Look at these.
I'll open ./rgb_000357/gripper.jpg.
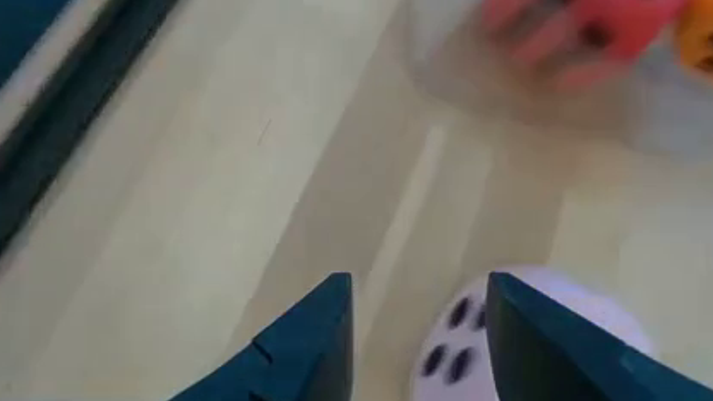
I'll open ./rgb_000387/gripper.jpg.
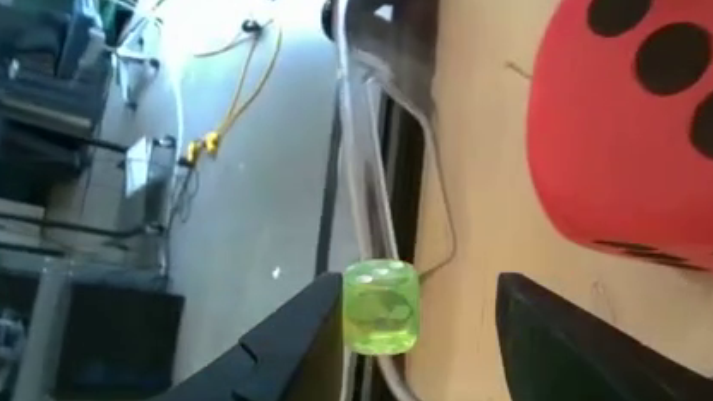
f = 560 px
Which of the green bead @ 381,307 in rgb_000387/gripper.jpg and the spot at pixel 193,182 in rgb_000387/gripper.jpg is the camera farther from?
spot at pixel 193,182 in rgb_000387/gripper.jpg

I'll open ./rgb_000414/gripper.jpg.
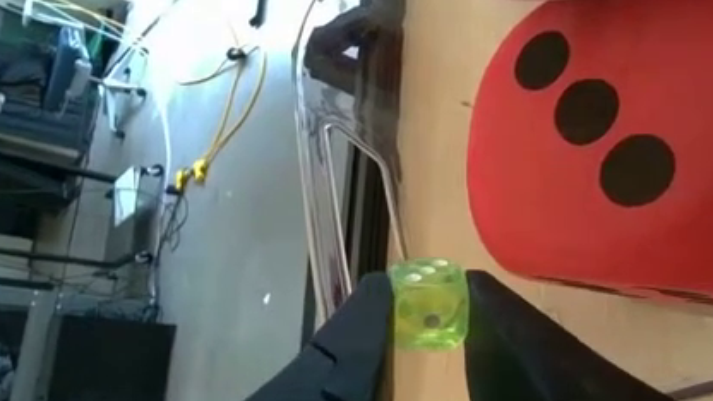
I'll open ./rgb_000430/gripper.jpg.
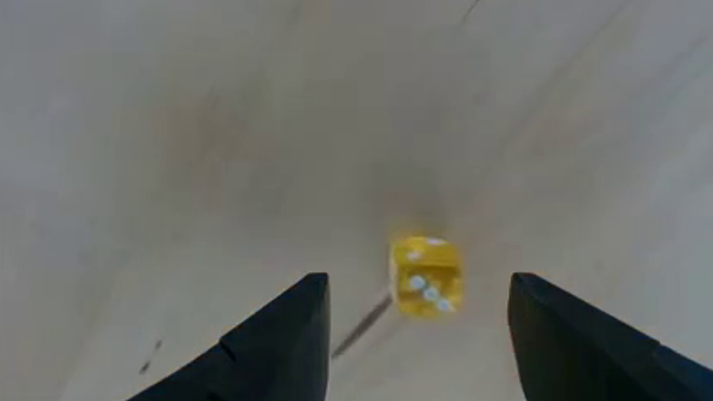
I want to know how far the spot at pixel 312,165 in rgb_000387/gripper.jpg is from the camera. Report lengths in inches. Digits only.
79.2

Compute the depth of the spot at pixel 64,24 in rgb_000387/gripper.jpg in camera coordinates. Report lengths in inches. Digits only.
145.6

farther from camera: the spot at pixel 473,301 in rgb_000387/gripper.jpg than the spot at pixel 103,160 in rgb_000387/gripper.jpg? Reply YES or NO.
NO

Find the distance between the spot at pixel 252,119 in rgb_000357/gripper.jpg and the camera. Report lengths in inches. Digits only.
11.5

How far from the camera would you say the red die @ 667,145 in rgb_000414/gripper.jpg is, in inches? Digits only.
4.8

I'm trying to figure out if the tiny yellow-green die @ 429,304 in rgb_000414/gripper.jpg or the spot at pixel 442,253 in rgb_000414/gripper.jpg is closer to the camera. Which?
tiny yellow-green die @ 429,304 in rgb_000414/gripper.jpg

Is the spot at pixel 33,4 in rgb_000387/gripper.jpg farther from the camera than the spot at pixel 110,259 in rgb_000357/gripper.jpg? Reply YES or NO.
YES

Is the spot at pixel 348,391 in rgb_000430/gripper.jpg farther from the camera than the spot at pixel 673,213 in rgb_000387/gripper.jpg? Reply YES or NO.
YES

